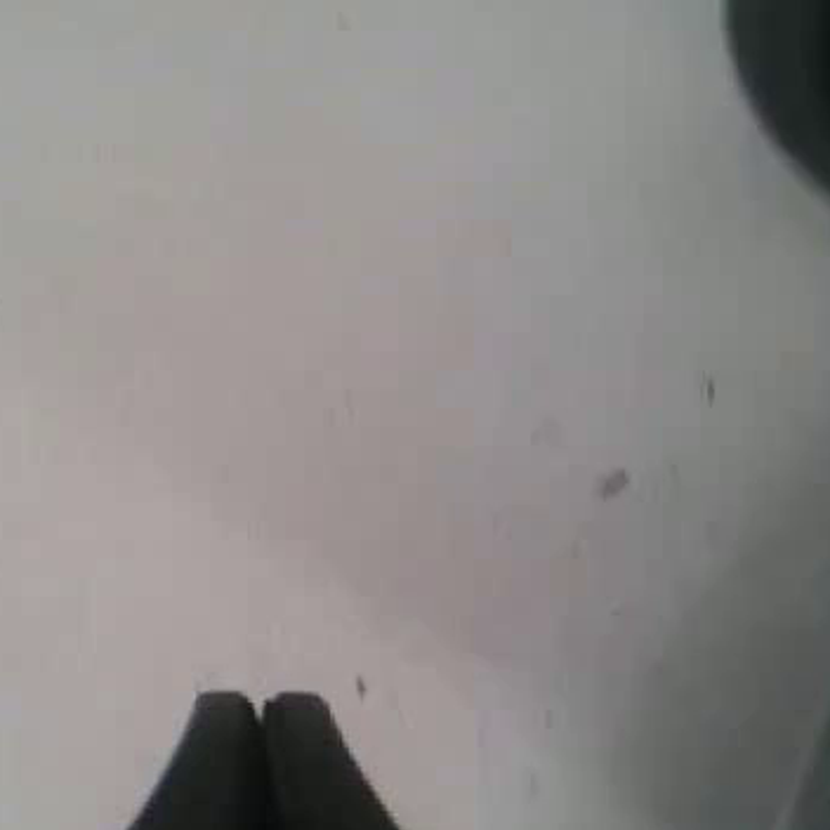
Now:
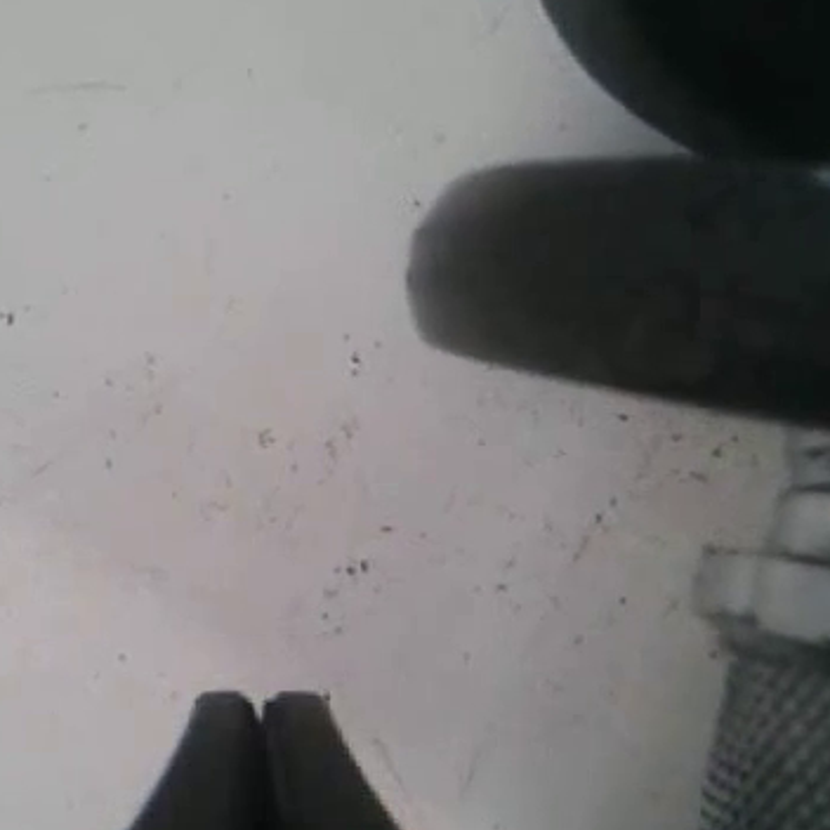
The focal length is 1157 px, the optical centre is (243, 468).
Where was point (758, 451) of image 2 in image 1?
out of view
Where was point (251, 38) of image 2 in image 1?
out of view
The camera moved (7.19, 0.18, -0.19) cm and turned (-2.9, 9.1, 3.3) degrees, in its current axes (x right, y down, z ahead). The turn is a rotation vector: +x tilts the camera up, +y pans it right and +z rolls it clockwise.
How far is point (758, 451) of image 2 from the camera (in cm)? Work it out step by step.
Match in image 1: out of view, so can't triangulate
Depth ≈ 14.0 cm
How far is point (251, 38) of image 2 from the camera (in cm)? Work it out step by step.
Match in image 1: out of view, so can't triangulate
Depth ≈ 16.3 cm
